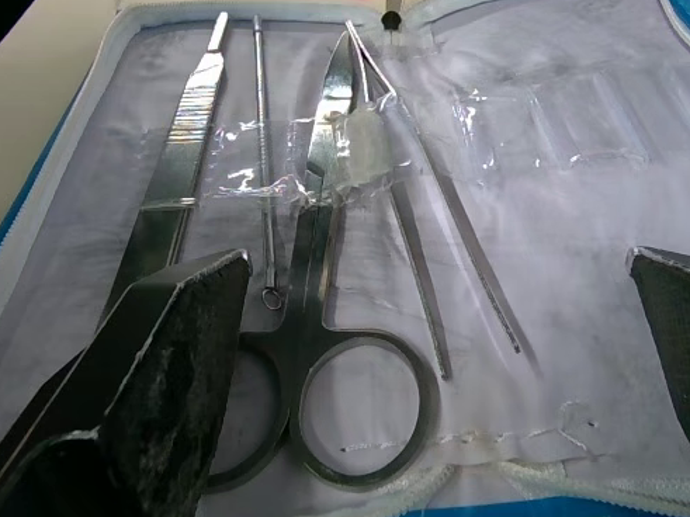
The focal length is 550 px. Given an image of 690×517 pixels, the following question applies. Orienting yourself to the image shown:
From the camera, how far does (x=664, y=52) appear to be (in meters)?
0.136

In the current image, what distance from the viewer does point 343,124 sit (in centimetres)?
13.1

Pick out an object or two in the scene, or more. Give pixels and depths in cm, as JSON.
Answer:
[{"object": "flat silvery handle", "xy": [191, 139], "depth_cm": 12.9}]

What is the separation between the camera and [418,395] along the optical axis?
89mm

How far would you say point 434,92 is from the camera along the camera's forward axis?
137mm

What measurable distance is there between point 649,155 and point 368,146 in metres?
0.063

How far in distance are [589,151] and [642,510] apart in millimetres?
75

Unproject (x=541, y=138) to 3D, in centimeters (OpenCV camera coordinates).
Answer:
(4.5, -2.8, 12.3)

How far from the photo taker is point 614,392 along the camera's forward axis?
0.086 metres

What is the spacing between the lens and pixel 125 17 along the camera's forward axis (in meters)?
0.162

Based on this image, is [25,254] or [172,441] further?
[25,254]

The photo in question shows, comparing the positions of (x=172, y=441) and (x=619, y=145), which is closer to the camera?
(x=172, y=441)

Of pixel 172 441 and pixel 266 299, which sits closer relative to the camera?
pixel 172 441

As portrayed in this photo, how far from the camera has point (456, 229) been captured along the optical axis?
10.9cm

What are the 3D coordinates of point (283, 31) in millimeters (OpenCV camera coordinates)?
(-18, -66, 159)

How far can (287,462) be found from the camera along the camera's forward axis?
84mm

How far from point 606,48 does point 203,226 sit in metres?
0.114

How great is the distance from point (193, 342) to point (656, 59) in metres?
0.133
